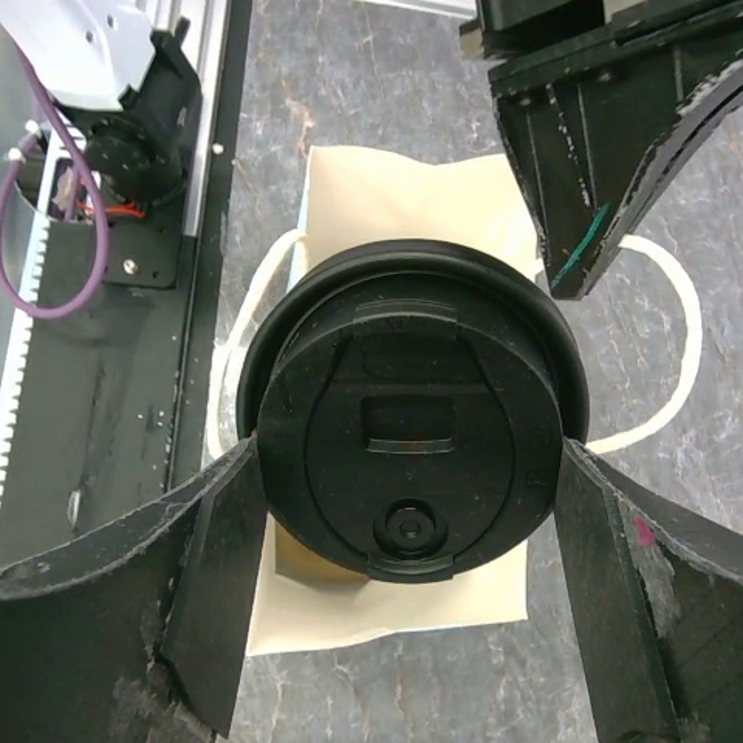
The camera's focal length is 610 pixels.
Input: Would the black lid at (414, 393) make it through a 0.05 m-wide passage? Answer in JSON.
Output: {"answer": false}
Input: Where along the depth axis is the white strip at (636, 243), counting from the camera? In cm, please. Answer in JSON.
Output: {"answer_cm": 22.0}
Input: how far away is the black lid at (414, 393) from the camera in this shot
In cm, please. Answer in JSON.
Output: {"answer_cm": 13.2}
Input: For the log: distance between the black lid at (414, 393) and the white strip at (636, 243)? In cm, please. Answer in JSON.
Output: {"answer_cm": 13.0}
